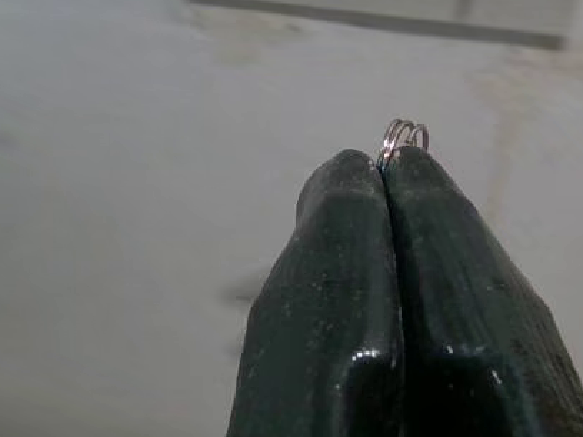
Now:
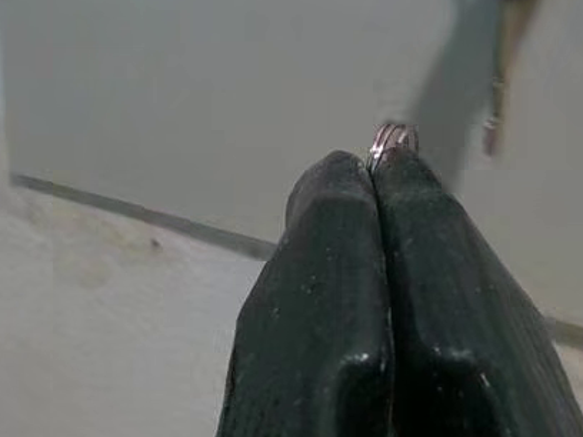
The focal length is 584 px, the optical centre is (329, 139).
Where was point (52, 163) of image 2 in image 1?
out of view
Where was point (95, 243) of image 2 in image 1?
[248, 34]
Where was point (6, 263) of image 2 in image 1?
[173, 60]
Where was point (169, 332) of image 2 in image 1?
[298, 83]
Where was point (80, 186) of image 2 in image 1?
out of view
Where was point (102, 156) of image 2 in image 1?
out of view
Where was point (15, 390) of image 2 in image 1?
[171, 152]
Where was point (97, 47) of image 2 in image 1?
out of view
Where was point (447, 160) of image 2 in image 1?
out of view
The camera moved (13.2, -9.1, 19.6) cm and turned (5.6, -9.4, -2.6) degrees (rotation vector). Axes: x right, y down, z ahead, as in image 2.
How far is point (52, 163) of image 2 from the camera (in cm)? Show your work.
Same point in image 1: out of view, so can't triangulate
Estimated depth ≈ 28.5 cm
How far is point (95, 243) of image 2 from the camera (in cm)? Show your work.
Same point in image 1: (248, 34)
Lens distortion: small
Corrected for the turn = (248, 34) rotated by (-5.6, 9.4, 2.6) degrees = (348, 92)
Disparity in x = 348 - 95 = 253 px
Pixels from centre = 348 - 329 = 19 px
Depth = (focal length · move right - pixels from centre · move ahead) / disparity = (584 · 13.2 - 19 · 19.6) / 253 = (7708.8 - 372.4) / 253 = 7336.4 / 253 = 29.0 cm
